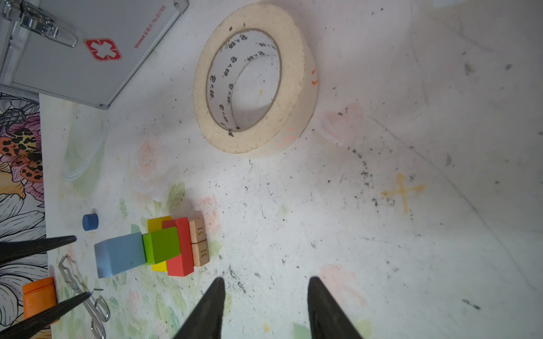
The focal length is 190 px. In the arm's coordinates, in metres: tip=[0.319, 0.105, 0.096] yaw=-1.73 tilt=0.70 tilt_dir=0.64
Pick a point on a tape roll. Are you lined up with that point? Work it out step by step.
Tape roll: at (259, 36)
Where the gripper would land, going straight down: (314, 240)
Error right in the picture ~ -0.037 m
Error up in the picture ~ 0.164 m
Picture right, in the arm's axes = (cos(yaw), sin(yaw)) = (cos(-1.73), sin(-1.73)) = (-0.159, -0.987)
Picture up, in the arm's axes = (-sin(yaw), cos(yaw)) = (0.987, -0.159)
Move = error right * picture right + error up * picture up = -0.037 * (-0.159, -0.987) + 0.164 * (0.987, -0.159) = (0.168, 0.010) m
Target = tip + move = (0.319, 0.105) + (0.168, 0.010) = (0.487, 0.115) m
Distance to move = sqrt(0.168**2 + 0.010**2) = 0.168 m
Lined up (within 0.02 m)? 0.168 >= 0.02, so no
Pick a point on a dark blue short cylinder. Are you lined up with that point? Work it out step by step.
Dark blue short cylinder: at (89, 218)
Where the gripper would land, going straight down: (314, 240)
Error right in the picture ~ -0.438 m
Error up in the picture ~ -0.019 m, after correcting for the viewing angle (in raw pixels, the point is above the landing spot)
Picture right, in the arm's axes = (cos(yaw), sin(yaw)) = (cos(-1.73), sin(-1.73)) = (-0.159, -0.987)
Picture up, in the arm's axes = (-sin(yaw), cos(yaw)) = (0.987, -0.159)
Move = error right * picture right + error up * picture up = -0.438 * (-0.159, -0.987) + (-0.019) * (0.987, -0.159) = (0.051, 0.435) m
Target = tip + move = (0.319, 0.105) + (0.051, 0.435) = (0.370, 0.540) m
Distance to move = sqrt(0.051**2 + 0.435**2) = 0.438 m
Lined up (within 0.02 m)? 0.438 >= 0.02, so no
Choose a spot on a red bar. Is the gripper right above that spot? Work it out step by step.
Red bar: at (180, 265)
Where the gripper would land, going straight down: (314, 240)
Error right in the picture ~ -0.143 m
Error up in the picture ~ -0.039 m
Picture right, in the arm's axes = (cos(yaw), sin(yaw)) = (cos(-1.73), sin(-1.73)) = (-0.159, -0.987)
Picture up, in the arm's axes = (-sin(yaw), cos(yaw)) = (0.987, -0.159)
Move = error right * picture right + error up * picture up = -0.143 * (-0.159, -0.987) + (-0.039) * (0.987, -0.159) = (-0.016, 0.147) m
Target = tip + move = (0.319, 0.105) + (-0.016, 0.147) = (0.303, 0.252) m
Distance to move = sqrt((-0.016)**2 + 0.147**2) = 0.148 m
Lined up (within 0.02 m)? 0.148 >= 0.02, so no
